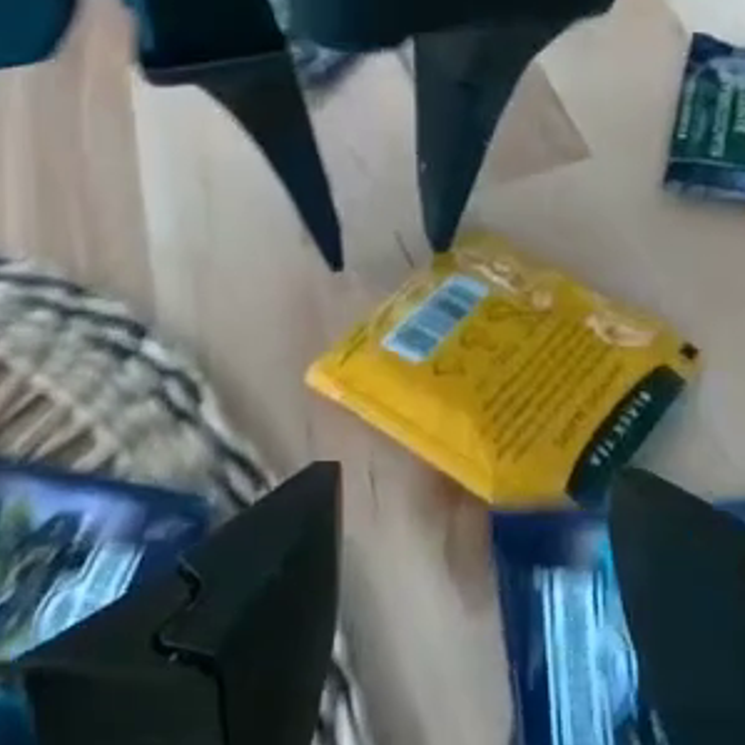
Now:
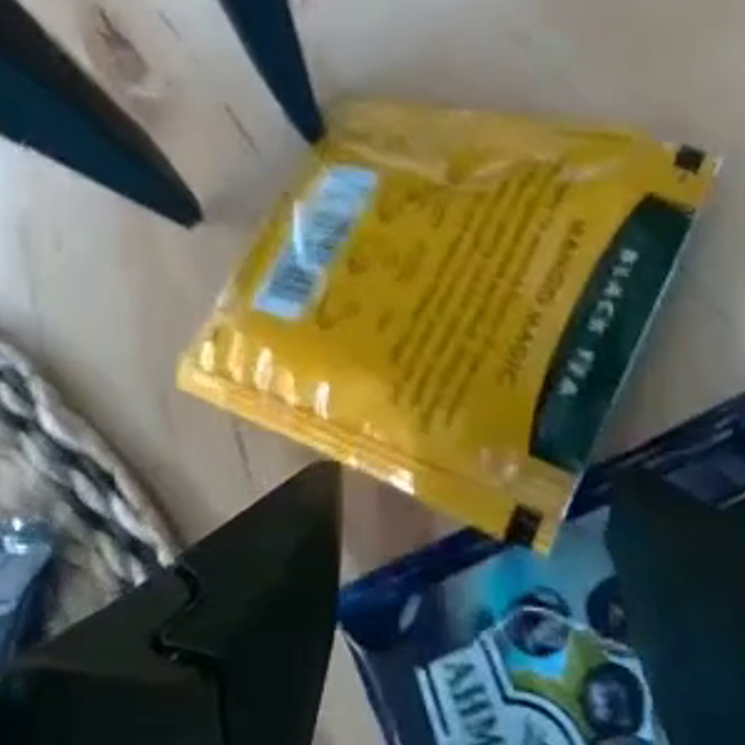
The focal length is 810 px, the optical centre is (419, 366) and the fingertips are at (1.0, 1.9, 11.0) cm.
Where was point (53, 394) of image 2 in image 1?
[220, 404]
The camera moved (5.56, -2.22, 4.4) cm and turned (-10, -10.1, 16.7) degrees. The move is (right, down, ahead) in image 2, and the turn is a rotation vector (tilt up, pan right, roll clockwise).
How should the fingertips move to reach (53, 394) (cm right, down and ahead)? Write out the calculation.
In image 1: (220, 404)
Lens distortion: small
Without the rotation = (220, 404) rotated by (10, 10.1, -16.7) degrees = (363, 299)
Shift in x = 363 - 53 = 310 px
Pixels from centre = 363 - 419 = -56 px
Depth = (focal length * move right - pixels from centre * move ahead) / shift = (810 * 5.56 - (-56) * 4.4) / 310 = (4503.6 - (-246.4)) / 310 = 4750 / 310 = 15.3 cm
Right of the camera = (x - centre x) * depth / focal length = (53 - 419) * 15.3 / 810 = -6.9 cm
Down from the camera = (y - centre y) * depth / focal length = (394 - 366) * 15.3 / 810 = 0.5 cm
Offset = (right, down, depth) - fingertips = (-6.9, 0.5, 15.3) - (1.0, 1.9, 11.0) = (-7.9, -1.4, 4.3) cm
Between the fingers? no
